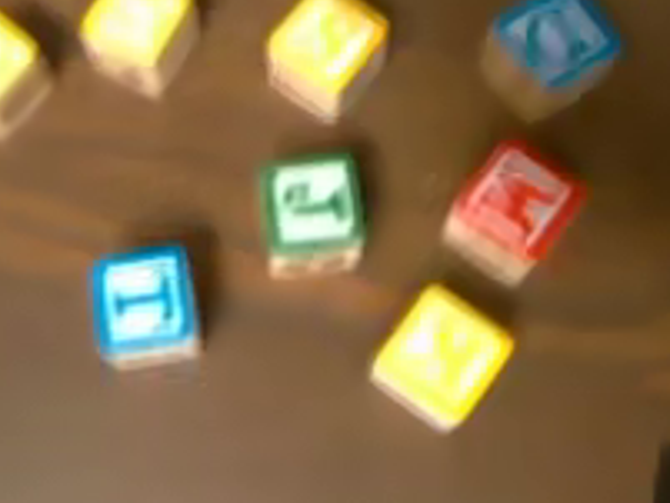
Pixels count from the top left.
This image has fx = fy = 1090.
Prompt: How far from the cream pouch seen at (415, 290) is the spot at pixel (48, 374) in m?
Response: I can't tell, because I don't see any cream pouch.

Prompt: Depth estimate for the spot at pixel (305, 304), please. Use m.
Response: That's 0.379 m.

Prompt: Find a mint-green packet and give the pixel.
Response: I can't tell, because I don't see any mint-green packet.

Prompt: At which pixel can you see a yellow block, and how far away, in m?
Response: (441, 351), 0.347 m

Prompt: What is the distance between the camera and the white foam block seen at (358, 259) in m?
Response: I can't tell, because I don't see any white foam block.

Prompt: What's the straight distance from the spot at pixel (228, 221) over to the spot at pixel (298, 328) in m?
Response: My estimate is 0.044 m.

